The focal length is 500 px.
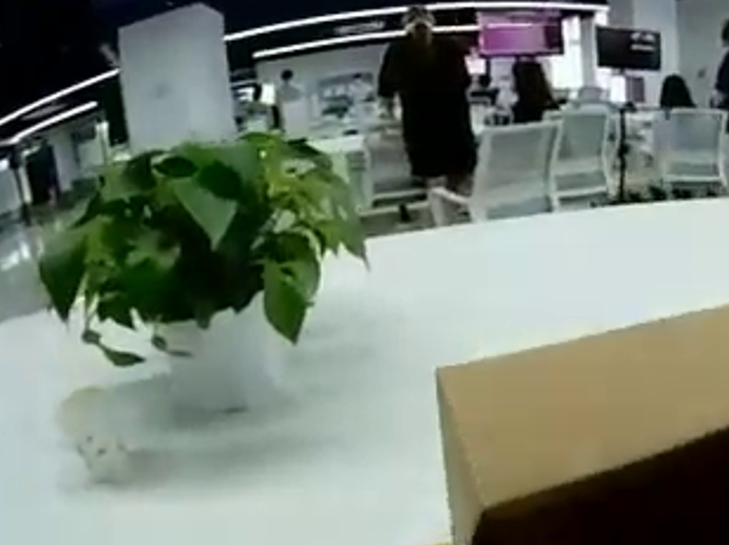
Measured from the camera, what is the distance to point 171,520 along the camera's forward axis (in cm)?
39.0

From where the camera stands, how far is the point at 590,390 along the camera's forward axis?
0.11m

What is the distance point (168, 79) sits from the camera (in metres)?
5.05

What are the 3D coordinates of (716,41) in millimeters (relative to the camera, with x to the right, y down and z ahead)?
(4297, -3204, 4772)

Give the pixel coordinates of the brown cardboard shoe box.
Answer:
(716, 470)

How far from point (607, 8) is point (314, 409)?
7.03 meters

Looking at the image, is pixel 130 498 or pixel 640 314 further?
pixel 640 314

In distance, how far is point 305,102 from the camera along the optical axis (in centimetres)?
558.8

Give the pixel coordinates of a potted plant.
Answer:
(196,234)

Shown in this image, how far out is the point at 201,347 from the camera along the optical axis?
498mm

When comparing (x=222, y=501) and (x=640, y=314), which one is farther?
(x=640, y=314)

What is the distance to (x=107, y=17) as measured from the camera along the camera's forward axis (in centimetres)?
459.9

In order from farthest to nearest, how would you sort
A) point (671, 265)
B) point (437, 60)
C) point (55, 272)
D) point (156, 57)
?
1. point (156, 57)
2. point (437, 60)
3. point (671, 265)
4. point (55, 272)

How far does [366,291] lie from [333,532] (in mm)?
480

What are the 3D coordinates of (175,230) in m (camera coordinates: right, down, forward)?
(-0.172, -0.040, 0.427)

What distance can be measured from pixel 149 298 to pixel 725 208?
1205 mm

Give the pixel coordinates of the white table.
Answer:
(55, 517)

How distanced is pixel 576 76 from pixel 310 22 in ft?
11.27

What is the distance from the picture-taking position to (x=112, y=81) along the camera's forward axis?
5.10m

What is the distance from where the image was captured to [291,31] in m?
5.79
